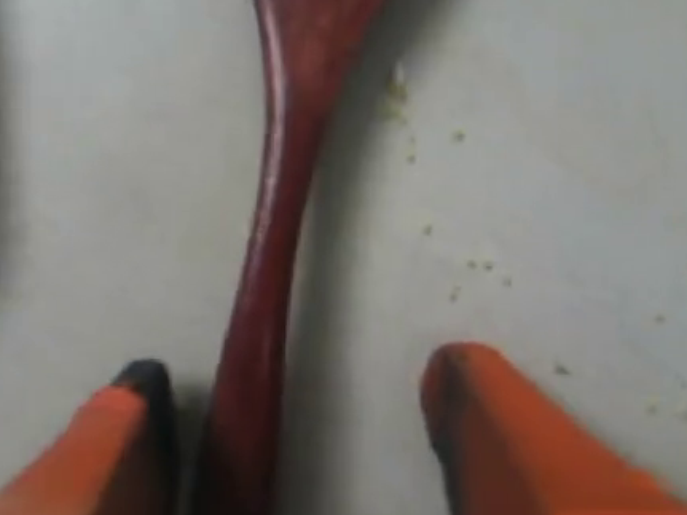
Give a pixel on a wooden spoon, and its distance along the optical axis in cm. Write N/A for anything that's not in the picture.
290,125, 11.3 cm
